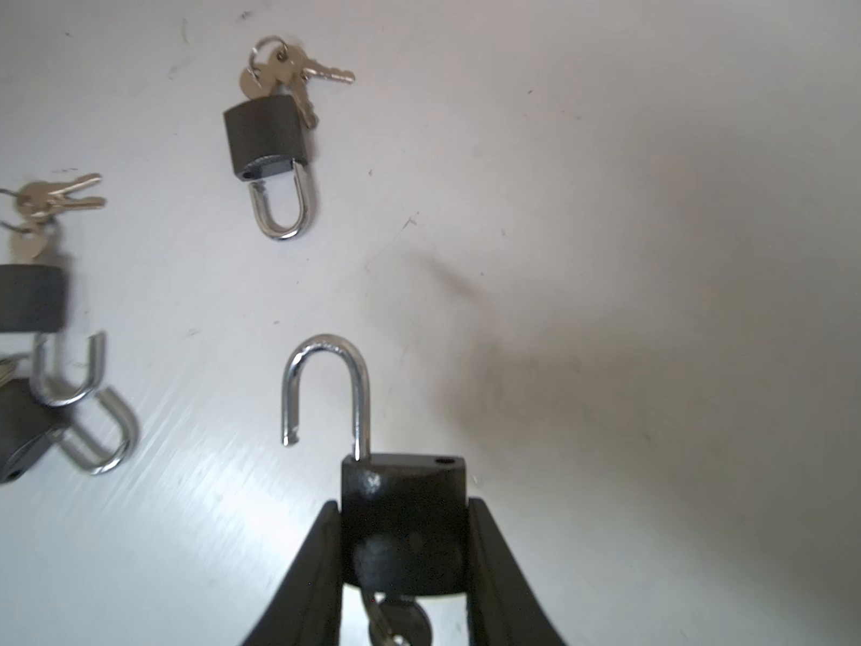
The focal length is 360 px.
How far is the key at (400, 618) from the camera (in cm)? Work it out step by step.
True size ≈ 1.5 cm
Opposite edges: (368, 618), (428, 618)
Apparent size = 428 − 368 = 60 px
Distance = focal length × true size / apparent size = 360 × 1.5 / 60 = 9.0 cm
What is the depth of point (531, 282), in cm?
15.8
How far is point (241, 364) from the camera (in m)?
0.161
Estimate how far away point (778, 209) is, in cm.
15.6
